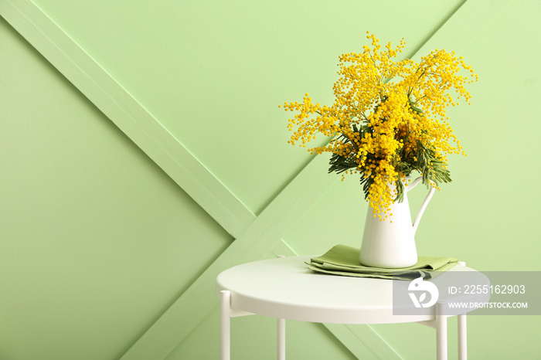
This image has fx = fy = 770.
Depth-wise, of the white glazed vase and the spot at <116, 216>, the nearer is the white glazed vase.
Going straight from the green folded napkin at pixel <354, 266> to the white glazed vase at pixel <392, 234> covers 0.09 m.
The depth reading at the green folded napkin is 1.33 m.
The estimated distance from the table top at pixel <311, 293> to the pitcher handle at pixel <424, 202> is 0.29 m.
